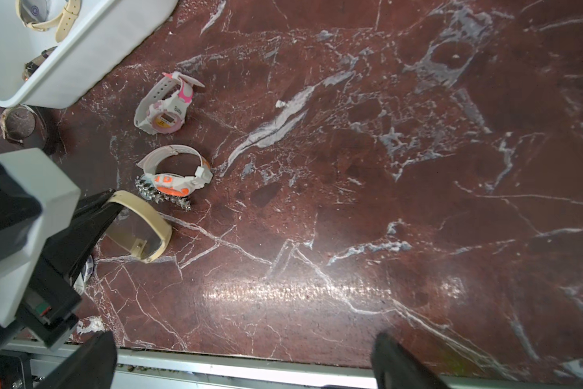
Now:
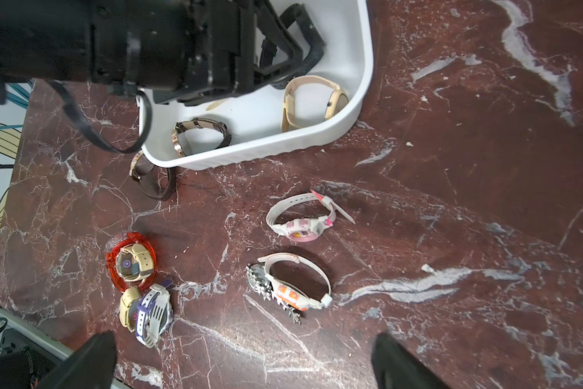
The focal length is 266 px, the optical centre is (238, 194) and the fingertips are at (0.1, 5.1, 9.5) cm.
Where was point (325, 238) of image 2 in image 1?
[194, 119]
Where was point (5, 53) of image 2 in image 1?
out of view
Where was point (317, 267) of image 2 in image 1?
[191, 148]
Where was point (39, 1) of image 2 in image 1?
out of view
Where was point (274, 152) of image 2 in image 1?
[122, 50]
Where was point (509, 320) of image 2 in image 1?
[351, 118]
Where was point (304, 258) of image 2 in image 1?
[177, 144]
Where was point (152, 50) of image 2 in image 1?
out of view
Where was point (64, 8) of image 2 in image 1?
out of view
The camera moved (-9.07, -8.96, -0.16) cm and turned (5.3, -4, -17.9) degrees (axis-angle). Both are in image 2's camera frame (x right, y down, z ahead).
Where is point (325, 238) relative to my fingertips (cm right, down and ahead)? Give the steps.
Match in image 1: (194, 119)
Lens distortion: small, but non-square pixels can throw off triangulation
Depth by eye: about 26.0 cm
Right of the camera: about 8.6 cm
Down from the camera: about 4.0 cm
Offset = (right, down, depth) - fingertips = (8.6, 4.0, 26.0) - (0.1, 5.1, 9.5) = (8.5, -1.1, 16.5) cm
If I closed now, would that point be between the fingertips? no
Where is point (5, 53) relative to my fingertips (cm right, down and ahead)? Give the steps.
Match in image 1: out of view, so can't triangulate
Depth by eye: about 12.6 cm
Right of the camera: about -11.0 cm
Down from the camera: about -6.3 cm
Offset = (right, down, depth) - fingertips = (-11.0, -6.3, 12.6) - (0.1, 5.1, 9.5) = (-11.1, -11.4, 3.1) cm
If I closed now, would that point be between the fingertips? no
